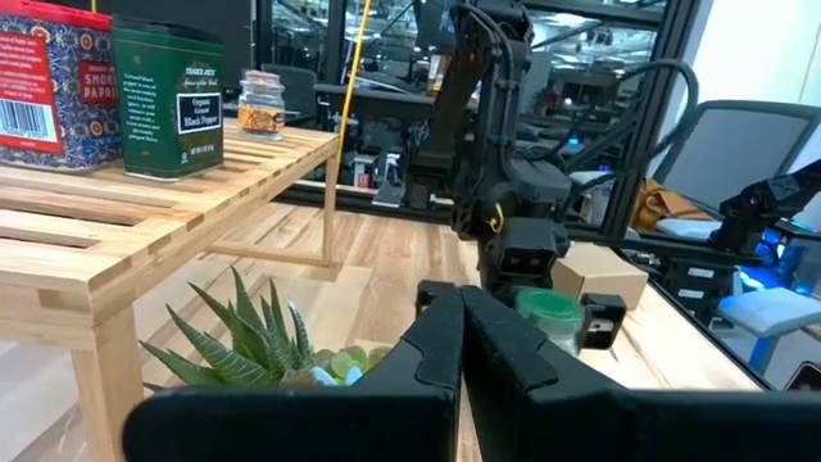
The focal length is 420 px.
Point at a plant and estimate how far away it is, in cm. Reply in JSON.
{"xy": [270, 359], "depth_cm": 20.5}
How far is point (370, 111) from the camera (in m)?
1.17
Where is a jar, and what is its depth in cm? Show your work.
Location: (261, 111)
Opposite edges: (261, 72), (261, 136)
Span in the image = 136 - 72 = 64 px
Actual span ≈ 5.6 cm
Depth = focal length · actual span / span in the image = 420 · 5.6 / 64 = 36.8 cm
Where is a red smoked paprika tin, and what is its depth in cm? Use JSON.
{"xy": [58, 85], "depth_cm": 20.4}
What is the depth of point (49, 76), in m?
0.20
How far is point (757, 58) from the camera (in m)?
2.12
